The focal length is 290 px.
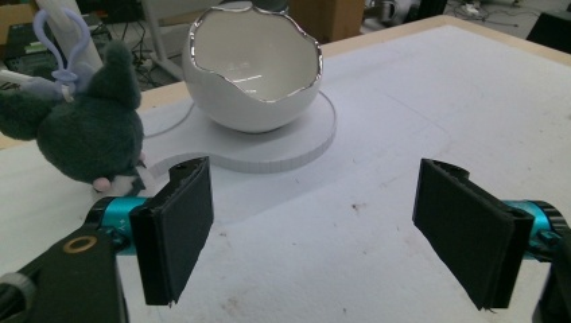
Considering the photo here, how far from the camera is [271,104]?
0.251m

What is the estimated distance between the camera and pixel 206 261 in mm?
212

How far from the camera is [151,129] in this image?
0.307m

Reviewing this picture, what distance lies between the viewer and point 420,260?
0.714 feet

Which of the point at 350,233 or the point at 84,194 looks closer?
the point at 350,233

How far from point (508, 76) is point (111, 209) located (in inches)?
22.15

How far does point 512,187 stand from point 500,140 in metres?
0.077

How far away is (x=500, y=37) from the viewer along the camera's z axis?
58.7cm

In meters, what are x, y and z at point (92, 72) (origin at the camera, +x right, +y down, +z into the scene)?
(-0.129, -0.060, 0.195)

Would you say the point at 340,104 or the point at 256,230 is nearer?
the point at 256,230

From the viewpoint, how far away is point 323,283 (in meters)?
0.203

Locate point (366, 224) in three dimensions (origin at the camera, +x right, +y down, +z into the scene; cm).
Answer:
(6.8, 5.2, 24.1)

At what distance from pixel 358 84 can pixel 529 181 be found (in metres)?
0.228

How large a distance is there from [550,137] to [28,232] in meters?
0.526

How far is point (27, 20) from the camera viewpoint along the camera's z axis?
5.578 feet

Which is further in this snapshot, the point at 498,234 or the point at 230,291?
the point at 230,291

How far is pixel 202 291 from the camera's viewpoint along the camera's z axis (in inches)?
7.72

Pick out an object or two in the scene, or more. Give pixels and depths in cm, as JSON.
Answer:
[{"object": "bowl", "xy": [252, 70], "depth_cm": 33.3}]
